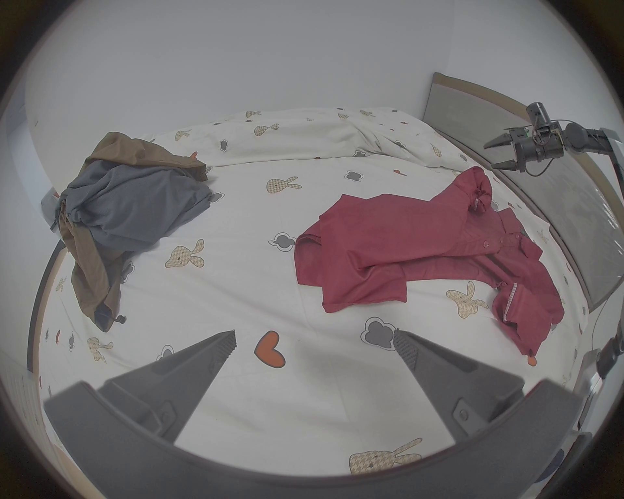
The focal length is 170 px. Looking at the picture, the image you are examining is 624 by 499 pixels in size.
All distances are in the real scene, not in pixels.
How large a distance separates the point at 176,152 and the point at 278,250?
2.174 ft

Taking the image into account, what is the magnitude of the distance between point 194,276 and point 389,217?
29.7 centimetres

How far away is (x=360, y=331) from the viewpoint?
185 millimetres

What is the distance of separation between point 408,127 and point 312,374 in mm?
935

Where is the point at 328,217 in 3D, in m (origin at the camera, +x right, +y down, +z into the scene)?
(0.022, -0.043, 0.216)

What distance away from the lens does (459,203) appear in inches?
10.61

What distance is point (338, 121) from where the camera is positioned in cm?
43.7

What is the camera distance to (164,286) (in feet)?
0.713

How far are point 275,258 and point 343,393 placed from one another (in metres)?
0.195

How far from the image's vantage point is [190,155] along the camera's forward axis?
0.496 meters

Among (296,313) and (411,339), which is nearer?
(411,339)

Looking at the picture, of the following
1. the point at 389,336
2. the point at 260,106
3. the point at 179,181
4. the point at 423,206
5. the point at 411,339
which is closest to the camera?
the point at 411,339

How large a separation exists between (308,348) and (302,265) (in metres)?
0.108

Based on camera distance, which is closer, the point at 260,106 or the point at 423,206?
the point at 423,206

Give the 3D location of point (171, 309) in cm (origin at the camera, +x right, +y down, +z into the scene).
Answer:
(-20.5, 8.7, 19.6)

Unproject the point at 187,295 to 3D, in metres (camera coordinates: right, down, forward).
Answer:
(-0.183, 0.066, 0.210)

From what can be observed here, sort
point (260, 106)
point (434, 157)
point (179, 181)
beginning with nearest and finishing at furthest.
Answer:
point (179, 181) < point (434, 157) < point (260, 106)

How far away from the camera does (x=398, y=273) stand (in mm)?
211

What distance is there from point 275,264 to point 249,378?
15.2cm

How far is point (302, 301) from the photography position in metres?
0.210

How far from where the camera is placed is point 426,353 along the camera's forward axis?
0.186 ft

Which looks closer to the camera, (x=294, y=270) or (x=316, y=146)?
(x=294, y=270)

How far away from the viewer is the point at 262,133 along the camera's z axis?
1.481ft
